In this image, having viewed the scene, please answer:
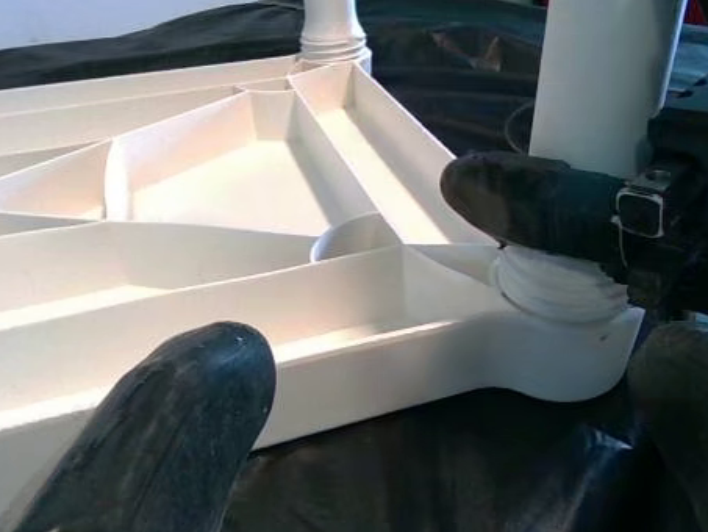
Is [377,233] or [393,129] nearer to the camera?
[377,233]

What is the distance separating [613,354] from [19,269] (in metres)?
0.224

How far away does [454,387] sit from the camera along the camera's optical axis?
0.213 m

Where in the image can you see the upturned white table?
(208, 221)

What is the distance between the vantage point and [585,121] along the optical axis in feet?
0.558

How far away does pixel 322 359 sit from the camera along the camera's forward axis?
0.628ft

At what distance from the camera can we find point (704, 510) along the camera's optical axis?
3.11 inches

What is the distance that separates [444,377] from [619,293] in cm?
6.2

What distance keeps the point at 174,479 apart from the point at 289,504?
123mm

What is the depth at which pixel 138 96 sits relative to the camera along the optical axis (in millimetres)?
410

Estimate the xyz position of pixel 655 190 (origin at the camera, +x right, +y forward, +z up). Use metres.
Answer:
(0.071, 0.146, 0.018)

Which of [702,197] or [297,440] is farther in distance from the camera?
[297,440]

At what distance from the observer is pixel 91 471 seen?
6.3cm

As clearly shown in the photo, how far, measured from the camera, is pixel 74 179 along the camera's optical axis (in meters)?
0.331

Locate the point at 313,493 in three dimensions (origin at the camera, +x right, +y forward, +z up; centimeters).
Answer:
(-1.1, 18.5, -6.6)

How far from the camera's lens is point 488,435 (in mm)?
198

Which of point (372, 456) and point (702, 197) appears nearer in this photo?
point (702, 197)

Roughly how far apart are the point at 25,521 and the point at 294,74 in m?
0.435
